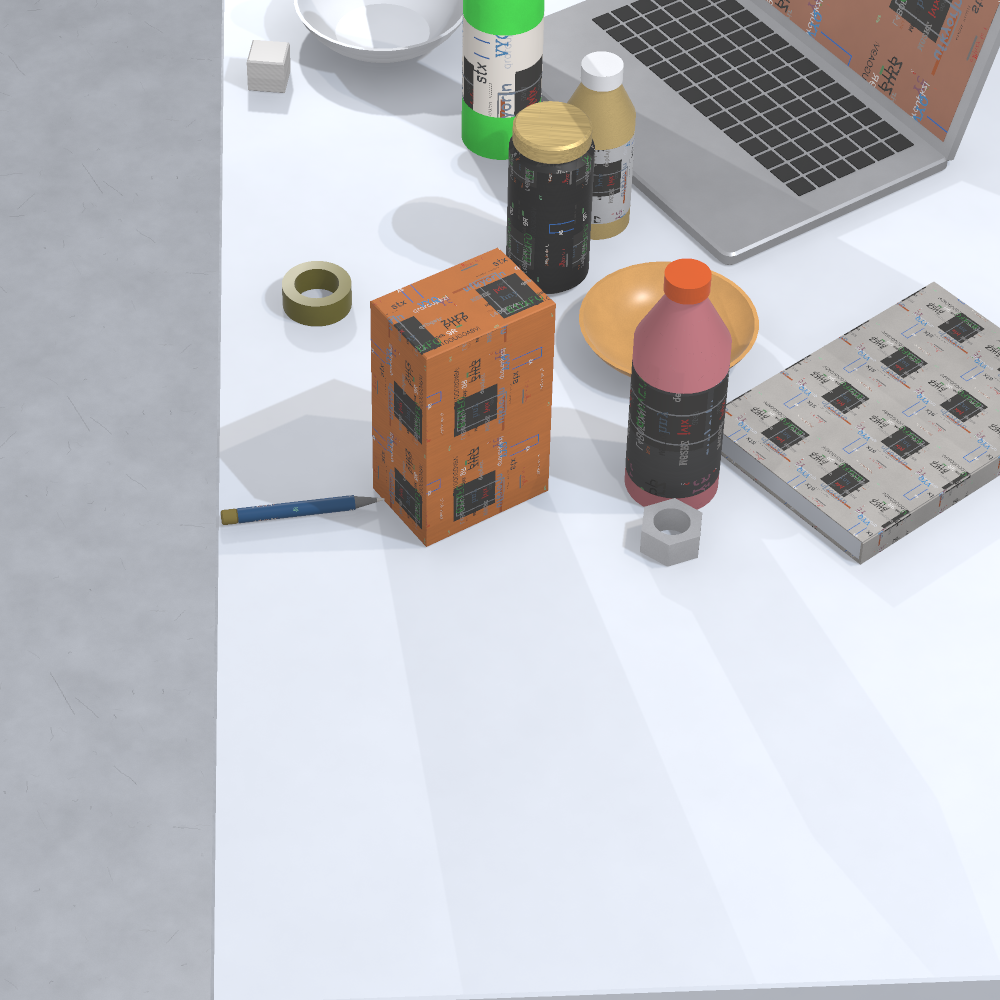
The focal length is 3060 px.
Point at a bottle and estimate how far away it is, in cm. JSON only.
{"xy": [678, 392], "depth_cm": 196.7}
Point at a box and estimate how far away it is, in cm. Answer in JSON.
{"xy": [461, 395], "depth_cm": 194.2}
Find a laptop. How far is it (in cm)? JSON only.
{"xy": [781, 102], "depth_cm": 234.6}
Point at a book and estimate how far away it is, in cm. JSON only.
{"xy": [878, 423], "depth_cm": 208.1}
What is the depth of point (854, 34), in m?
2.356
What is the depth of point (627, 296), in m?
2.182
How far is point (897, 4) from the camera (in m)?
2.316
